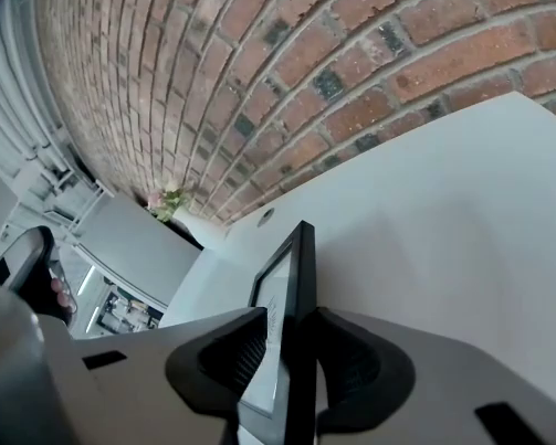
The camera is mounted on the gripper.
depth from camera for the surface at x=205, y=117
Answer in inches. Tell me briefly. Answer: About 13.4 inches from the camera.
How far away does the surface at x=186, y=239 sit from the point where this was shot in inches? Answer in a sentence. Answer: The depth is 55.4 inches.
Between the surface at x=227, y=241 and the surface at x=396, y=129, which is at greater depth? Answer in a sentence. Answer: The surface at x=227, y=241 is further.
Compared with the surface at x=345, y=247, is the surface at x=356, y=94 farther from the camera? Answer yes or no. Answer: yes
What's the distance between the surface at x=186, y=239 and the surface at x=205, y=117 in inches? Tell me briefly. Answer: Roughly 51.5 inches.
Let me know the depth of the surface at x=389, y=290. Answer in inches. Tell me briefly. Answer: Roughly 4.2 inches.
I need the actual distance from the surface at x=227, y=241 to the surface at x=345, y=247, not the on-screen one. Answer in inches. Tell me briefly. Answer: 19.6 inches or so.
